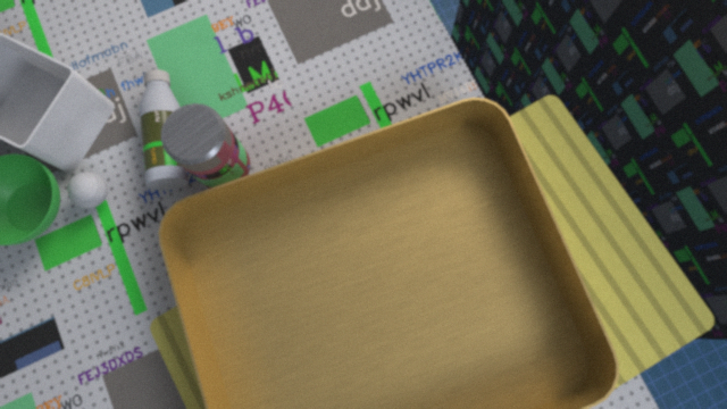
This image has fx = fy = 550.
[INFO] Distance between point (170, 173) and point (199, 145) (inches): 3.8
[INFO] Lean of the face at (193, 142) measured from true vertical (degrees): 90
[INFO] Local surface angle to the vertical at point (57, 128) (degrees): 0
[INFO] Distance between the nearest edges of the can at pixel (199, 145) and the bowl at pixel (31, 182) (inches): 5.9
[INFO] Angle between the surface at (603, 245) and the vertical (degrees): 90
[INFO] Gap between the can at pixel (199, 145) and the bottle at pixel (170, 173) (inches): 0.3
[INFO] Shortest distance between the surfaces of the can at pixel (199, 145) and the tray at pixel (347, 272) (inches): 0.6
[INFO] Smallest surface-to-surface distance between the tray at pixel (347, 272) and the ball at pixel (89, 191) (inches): 4.0
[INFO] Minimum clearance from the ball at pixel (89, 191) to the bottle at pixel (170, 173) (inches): 2.0
